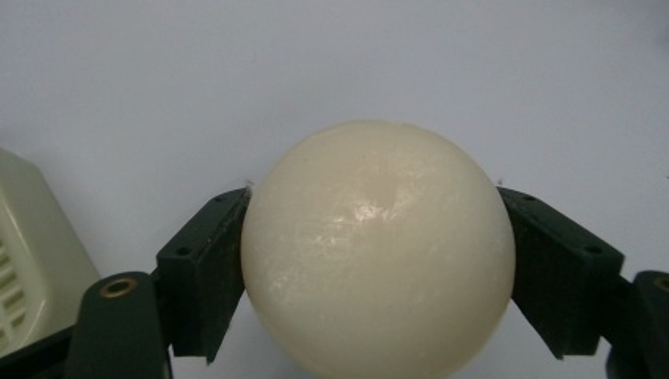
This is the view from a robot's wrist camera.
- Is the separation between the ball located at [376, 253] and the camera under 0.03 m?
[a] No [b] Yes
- [a]
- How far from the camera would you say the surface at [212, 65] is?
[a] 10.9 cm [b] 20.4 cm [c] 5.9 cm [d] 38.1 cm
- [b]
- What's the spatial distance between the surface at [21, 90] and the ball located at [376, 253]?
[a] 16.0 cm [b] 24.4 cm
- [b]
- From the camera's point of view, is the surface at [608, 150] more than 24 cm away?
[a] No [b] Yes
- [a]
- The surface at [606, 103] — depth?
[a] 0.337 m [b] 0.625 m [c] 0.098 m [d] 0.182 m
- [d]
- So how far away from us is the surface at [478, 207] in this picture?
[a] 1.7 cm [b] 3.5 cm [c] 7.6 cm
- [c]
